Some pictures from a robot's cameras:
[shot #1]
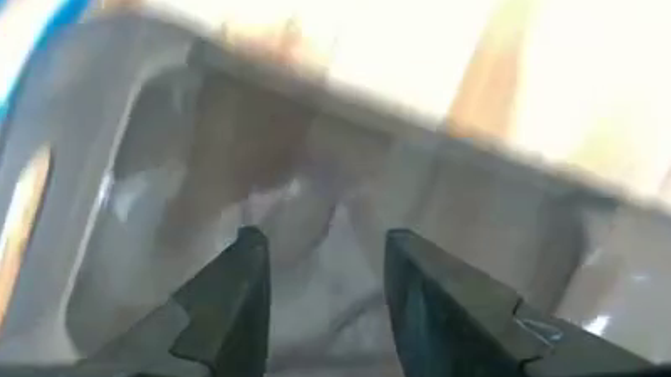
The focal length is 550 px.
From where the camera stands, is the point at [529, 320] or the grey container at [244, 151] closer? point at [529, 320]
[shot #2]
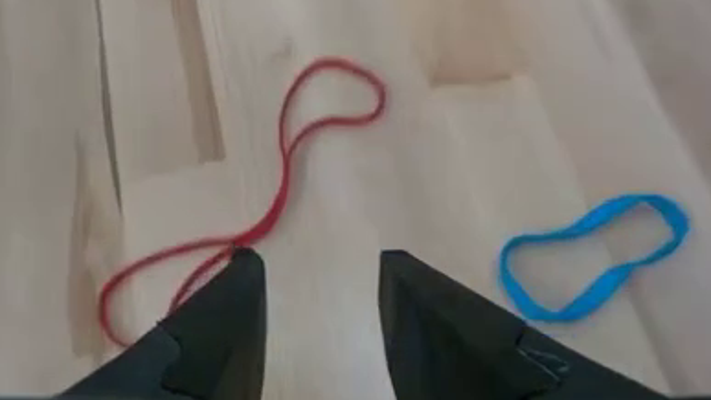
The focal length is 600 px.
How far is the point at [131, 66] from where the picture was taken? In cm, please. 24.2
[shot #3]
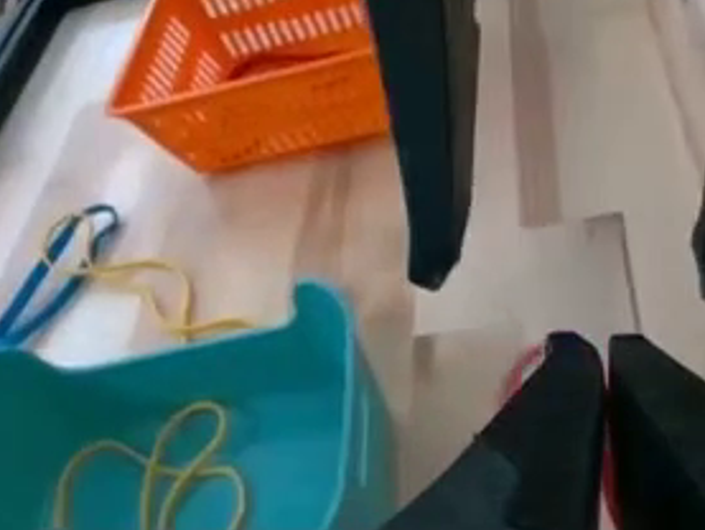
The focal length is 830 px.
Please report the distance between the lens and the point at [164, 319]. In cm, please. 38.5
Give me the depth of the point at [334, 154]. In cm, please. 41.0
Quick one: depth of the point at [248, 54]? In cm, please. 48.4
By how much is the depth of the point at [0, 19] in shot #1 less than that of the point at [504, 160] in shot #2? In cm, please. 8.0
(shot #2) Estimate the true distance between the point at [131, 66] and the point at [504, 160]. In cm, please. 15.8
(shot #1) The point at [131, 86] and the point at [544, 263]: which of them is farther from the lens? point at [544, 263]
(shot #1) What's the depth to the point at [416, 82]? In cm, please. 19.4
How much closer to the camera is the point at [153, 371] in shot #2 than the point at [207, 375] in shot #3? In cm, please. 25.9
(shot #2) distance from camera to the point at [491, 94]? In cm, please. 25.3
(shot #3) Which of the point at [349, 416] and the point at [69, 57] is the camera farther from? point at [69, 57]
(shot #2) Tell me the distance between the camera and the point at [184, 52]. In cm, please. 24.7
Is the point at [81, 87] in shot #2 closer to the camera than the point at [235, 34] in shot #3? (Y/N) Y
